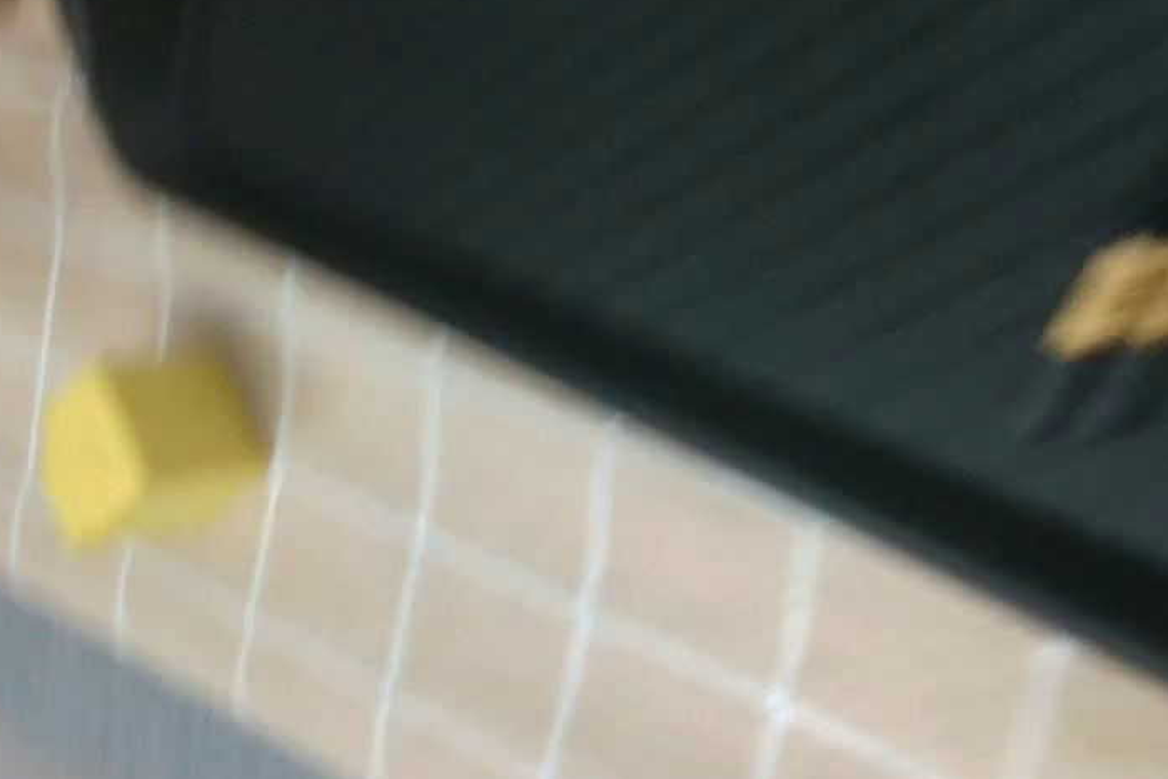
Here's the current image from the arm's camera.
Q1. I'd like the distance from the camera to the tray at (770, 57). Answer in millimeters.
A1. 294 millimeters

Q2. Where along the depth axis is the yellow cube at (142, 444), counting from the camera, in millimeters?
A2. 375 millimeters

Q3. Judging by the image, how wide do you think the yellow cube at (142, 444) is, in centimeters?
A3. 5.2 centimeters

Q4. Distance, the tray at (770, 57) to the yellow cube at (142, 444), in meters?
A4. 0.190 meters

